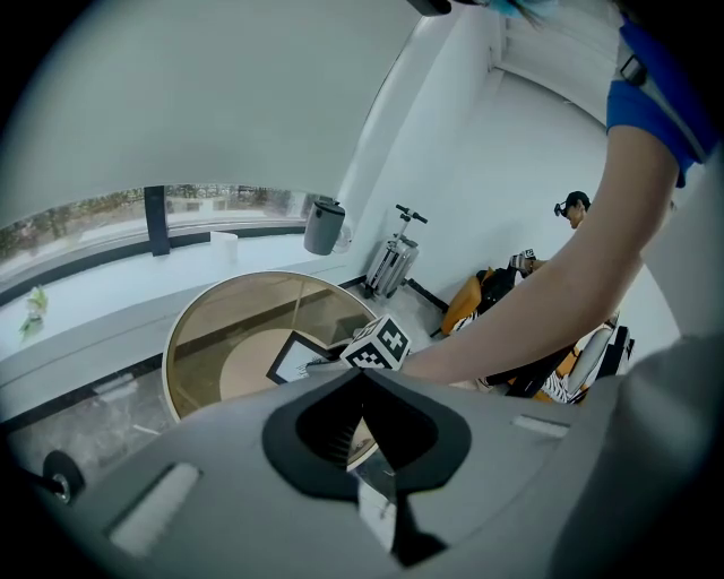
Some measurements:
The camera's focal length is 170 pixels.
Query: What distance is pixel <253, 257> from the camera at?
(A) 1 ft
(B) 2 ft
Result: (B) 2 ft
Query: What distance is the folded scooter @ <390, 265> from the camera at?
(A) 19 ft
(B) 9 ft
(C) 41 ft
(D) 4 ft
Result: (D) 4 ft
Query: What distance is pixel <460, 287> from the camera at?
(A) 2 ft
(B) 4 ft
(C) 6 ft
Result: (C) 6 ft
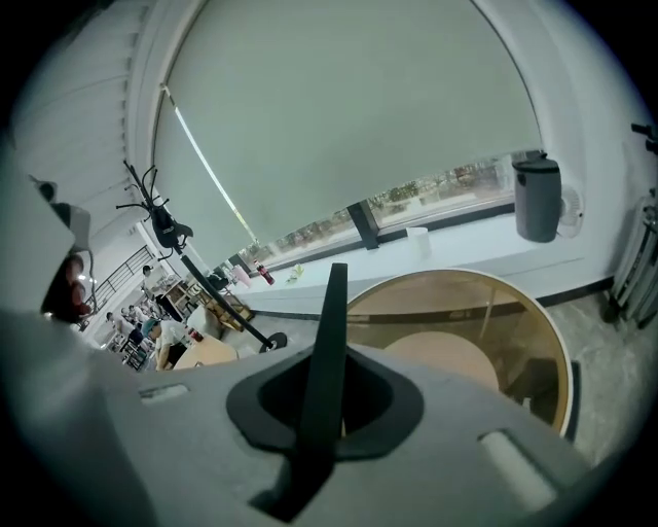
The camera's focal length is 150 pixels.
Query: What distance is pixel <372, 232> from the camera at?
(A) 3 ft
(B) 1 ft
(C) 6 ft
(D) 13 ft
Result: (A) 3 ft
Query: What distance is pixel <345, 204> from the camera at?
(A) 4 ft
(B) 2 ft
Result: (B) 2 ft
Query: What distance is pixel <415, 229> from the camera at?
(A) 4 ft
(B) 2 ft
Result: (B) 2 ft
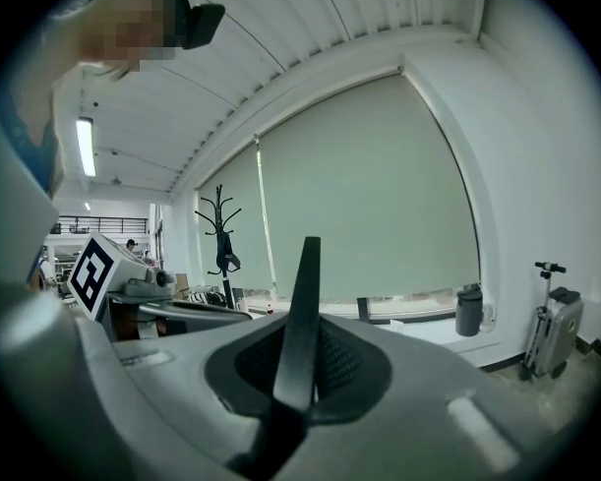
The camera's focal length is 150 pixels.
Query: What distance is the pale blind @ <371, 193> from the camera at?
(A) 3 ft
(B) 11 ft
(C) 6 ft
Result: (A) 3 ft
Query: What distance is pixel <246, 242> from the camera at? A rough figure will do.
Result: 6 ft
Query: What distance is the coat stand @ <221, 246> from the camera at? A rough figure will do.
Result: 3 ft
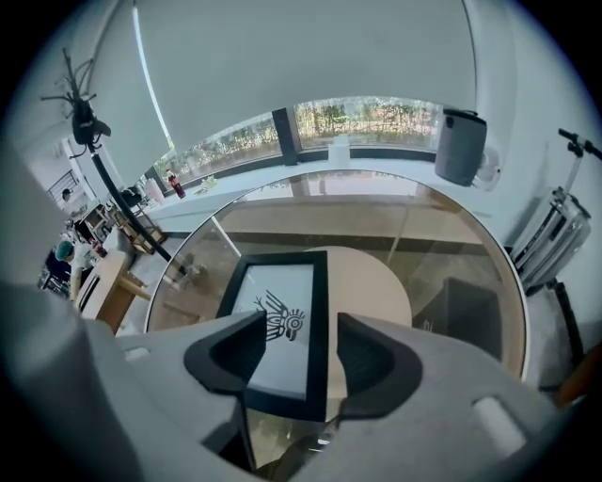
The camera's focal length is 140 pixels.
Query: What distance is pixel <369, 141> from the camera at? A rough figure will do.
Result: 2 ft
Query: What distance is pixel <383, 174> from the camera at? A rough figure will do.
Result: 1 ft
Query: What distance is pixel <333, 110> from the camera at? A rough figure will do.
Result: 2 ft
